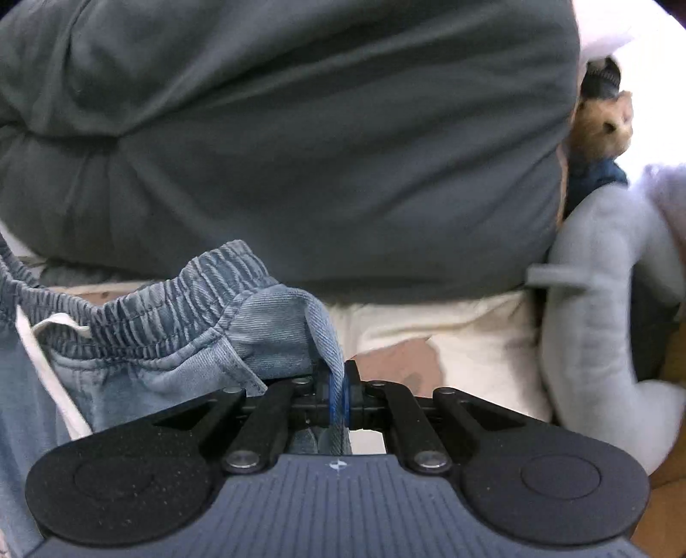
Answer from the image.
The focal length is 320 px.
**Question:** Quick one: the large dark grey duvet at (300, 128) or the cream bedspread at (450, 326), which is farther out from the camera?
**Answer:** the cream bedspread

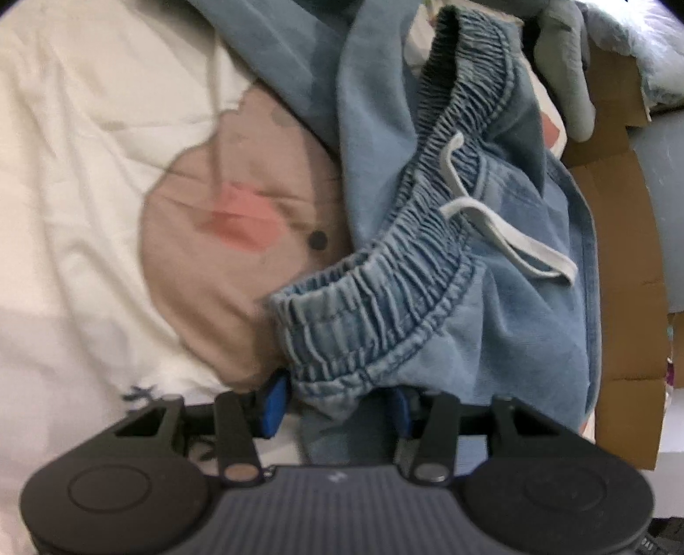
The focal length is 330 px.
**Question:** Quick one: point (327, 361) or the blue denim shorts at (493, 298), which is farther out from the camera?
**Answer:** the blue denim shorts at (493, 298)

